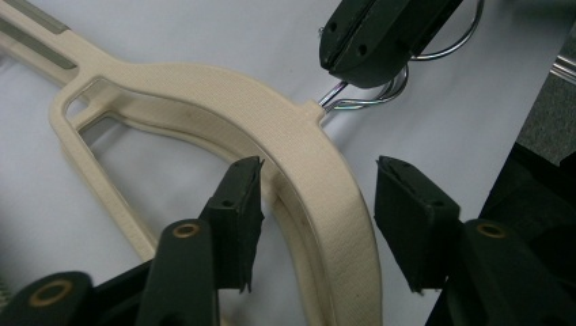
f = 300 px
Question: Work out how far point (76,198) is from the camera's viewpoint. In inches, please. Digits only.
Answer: 5.0

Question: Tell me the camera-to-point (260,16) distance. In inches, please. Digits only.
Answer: 6.5

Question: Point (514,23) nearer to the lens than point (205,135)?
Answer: no

